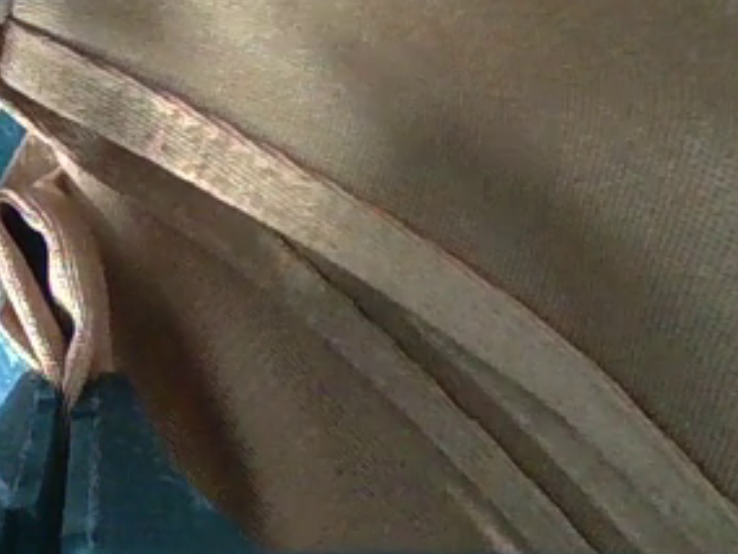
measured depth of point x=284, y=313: 140 millimetres
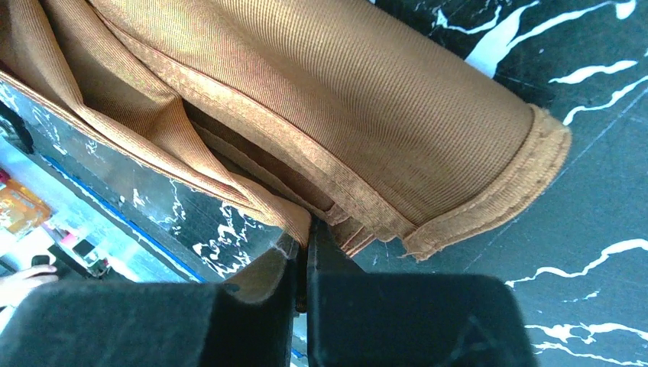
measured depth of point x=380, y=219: 114 millimetres
